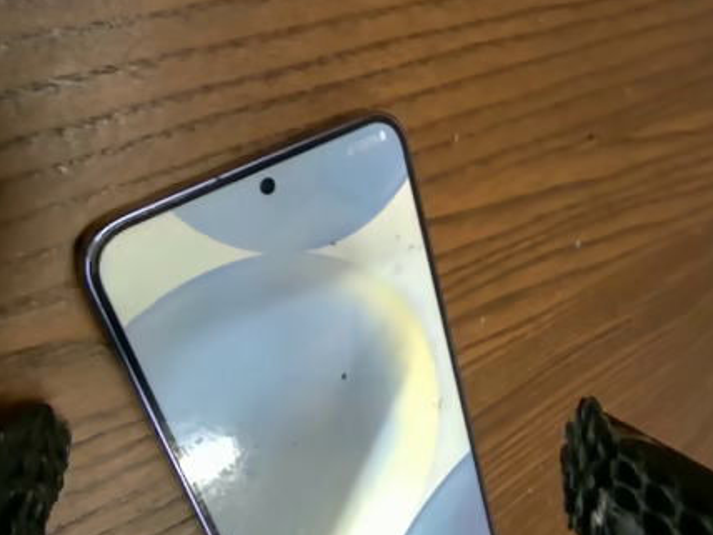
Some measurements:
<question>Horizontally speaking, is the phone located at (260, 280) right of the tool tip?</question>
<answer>no</answer>
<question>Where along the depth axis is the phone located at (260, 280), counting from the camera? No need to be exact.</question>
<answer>12 cm</answer>
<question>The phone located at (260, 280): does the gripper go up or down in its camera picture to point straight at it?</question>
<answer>up</answer>
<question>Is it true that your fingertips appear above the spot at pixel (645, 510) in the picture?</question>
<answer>yes</answer>
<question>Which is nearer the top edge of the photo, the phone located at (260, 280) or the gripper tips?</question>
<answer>the phone located at (260, 280)</answer>
